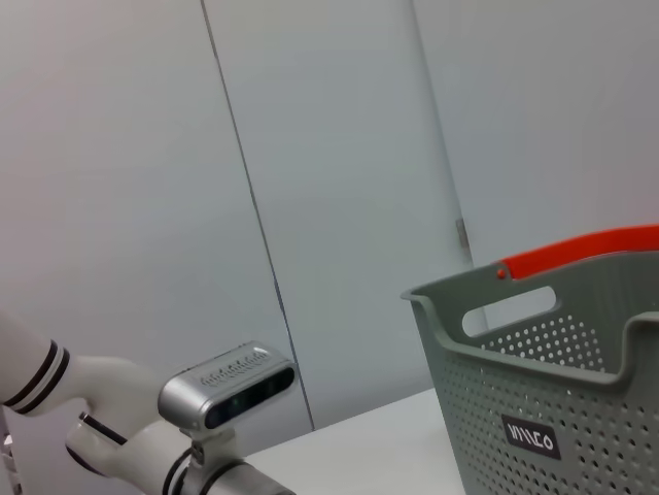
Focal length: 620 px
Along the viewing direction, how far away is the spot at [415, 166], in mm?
995 mm

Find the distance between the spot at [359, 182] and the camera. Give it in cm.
98.1 cm

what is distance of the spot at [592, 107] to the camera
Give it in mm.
715 mm

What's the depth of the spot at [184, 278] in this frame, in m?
0.932 m

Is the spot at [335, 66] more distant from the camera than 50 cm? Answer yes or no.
yes

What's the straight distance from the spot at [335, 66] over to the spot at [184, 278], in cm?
39.8 cm

